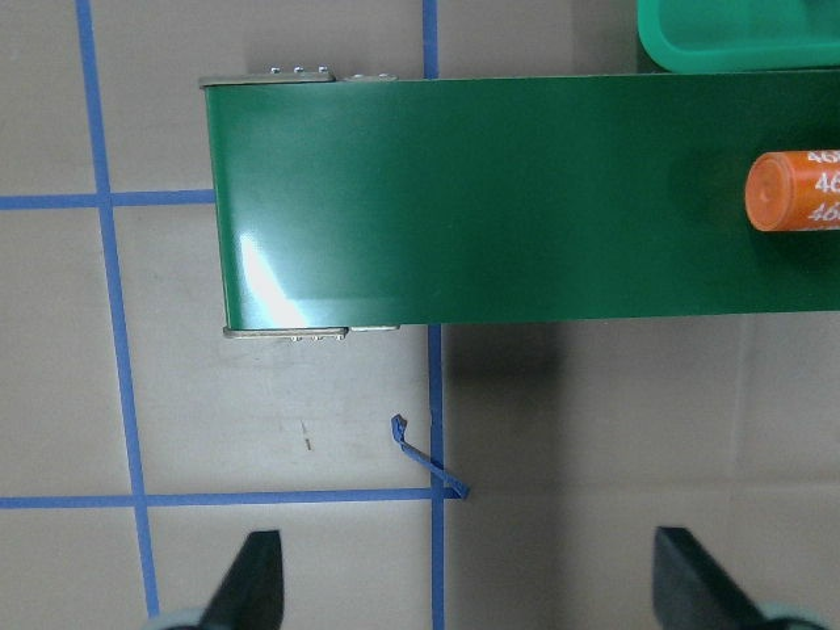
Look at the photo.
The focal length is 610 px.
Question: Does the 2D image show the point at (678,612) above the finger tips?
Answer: No

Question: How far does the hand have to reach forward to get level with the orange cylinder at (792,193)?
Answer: About 18.0 centimeters

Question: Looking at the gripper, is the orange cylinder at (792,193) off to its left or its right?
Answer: Right

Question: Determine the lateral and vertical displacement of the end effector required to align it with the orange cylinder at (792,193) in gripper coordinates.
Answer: 18.8 centimeters to the right and 10.7 centimeters up

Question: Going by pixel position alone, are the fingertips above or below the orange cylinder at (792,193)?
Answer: Below

